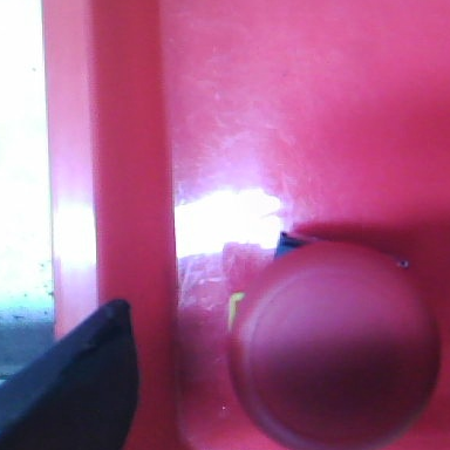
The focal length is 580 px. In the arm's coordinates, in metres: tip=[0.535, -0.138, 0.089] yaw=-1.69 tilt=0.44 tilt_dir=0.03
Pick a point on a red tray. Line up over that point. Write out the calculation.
Red tray: at (442, 91)
Where the gripper would land: (317, 339)
Error right in the picture ~ 0.037 m
Error up in the picture ~ 0.063 m
Picture right, in the arm's axes = (cos(yaw), sin(yaw)) = (cos(-1.69), sin(-1.69)) = (-0.119, -0.993)
Picture up, in the arm's axes = (-sin(yaw), cos(yaw)) = (0.993, -0.119)
Move = error right * picture right + error up * picture up = 0.037 * (-0.119, -0.993) + 0.063 * (0.993, -0.119) = (0.058, -0.044) m
Target = tip + move = (0.535, -0.138) + (0.058, -0.044) = (0.593, -0.182) m
Length of the move = sqrt(0.058**2 + (-0.044)**2) = 0.073 m
Lined up to begin with (within 0.02 m)? 0.073 >= 0.02, so no
